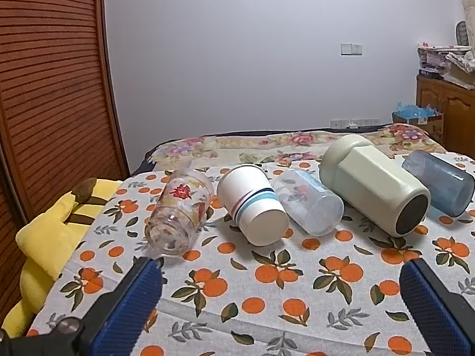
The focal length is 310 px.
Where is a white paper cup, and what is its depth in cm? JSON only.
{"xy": [244, 192], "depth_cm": 33.9}
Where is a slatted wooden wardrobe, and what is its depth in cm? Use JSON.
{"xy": [21, 134], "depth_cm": 59.3}
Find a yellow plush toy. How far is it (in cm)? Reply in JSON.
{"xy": [51, 236], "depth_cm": 44.7}
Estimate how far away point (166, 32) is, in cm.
191.9
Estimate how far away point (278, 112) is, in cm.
228.4
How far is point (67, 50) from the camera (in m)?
0.809
